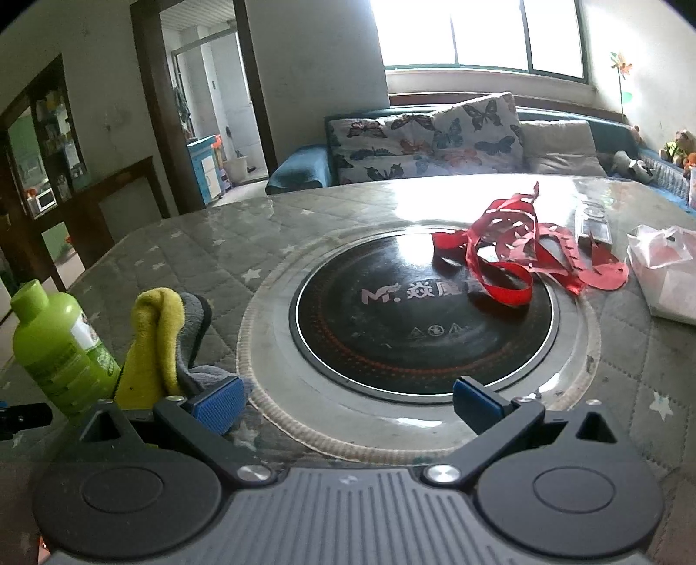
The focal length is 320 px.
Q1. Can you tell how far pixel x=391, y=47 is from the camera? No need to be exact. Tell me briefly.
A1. 2.04 m or so.

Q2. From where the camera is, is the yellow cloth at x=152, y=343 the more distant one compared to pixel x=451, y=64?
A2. no

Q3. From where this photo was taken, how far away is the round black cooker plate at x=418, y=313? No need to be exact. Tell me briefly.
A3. I'd say 0.25 m.

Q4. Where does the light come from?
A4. Daylight through the window

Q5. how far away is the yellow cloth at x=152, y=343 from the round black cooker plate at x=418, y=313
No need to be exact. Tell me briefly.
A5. That's roughly 0.19 m.

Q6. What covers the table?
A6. A grey quilted cover with small stars on it.

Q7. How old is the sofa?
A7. I can't tell the sofa's age from a photo.

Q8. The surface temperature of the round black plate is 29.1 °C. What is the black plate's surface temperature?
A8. The black plate's surface temperature is 29.1 °C.

